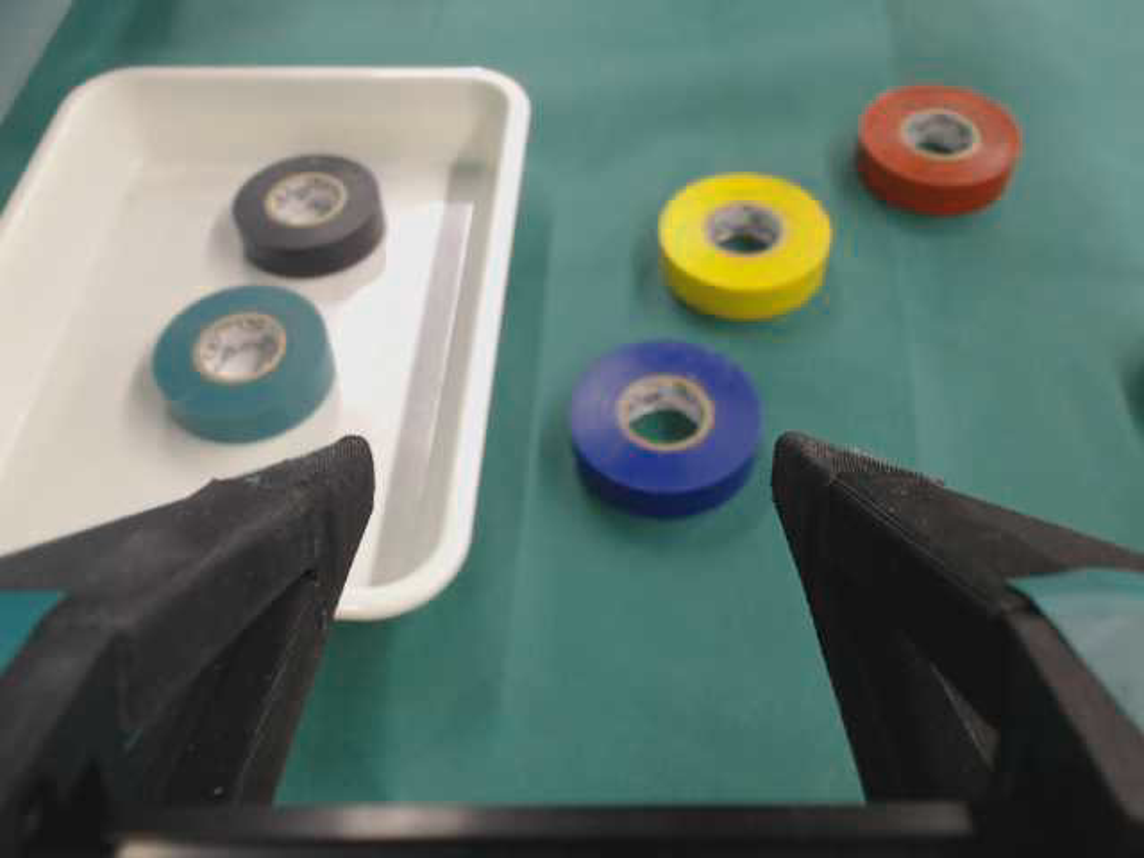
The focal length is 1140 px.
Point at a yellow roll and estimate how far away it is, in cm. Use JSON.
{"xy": [744, 236], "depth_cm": 52.3}
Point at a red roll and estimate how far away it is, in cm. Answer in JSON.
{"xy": [939, 147], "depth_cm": 54.3}
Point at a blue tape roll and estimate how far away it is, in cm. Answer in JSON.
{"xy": [653, 478], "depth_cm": 42.2}
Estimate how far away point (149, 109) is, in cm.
56.1
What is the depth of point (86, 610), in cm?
9.6
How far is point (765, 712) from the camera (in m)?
0.384
